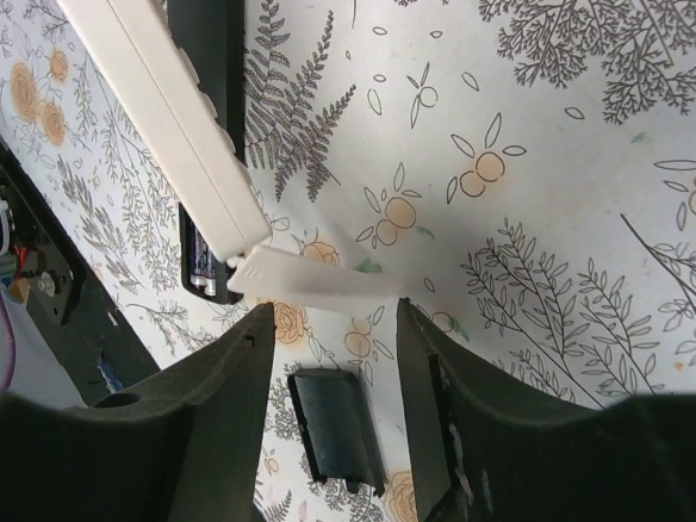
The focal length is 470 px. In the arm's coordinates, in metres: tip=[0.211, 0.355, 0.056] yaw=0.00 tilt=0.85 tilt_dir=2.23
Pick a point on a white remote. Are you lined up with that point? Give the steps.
White remote: pixel (110, 4)
Spot straight below the gripper: (394, 285)
Error right in the image ≈ -0.028 m
Error up in the image ≈ 0.085 m
Image right, in the arm's axes = (cos(yaw), sin(yaw)) = (cos(0.00), sin(0.00)) = (1.000, 0.000)
Image up, in the arm's axes = (-sin(yaw), cos(yaw)) = (0.000, 1.000)
Move = error right × image right + error up × image up = -0.028 × (1.000, 0.000) + 0.085 × (0.000, 1.000) = (-0.028, 0.085) m
Goal = tip + move = (0.211, 0.355) + (-0.028, 0.085) = (0.183, 0.440) m
Distance to move = √((-0.028)² + 0.085²) = 0.089 m
Lined up (within 0.02 m)? 0.089 ≥ 0.02, so no
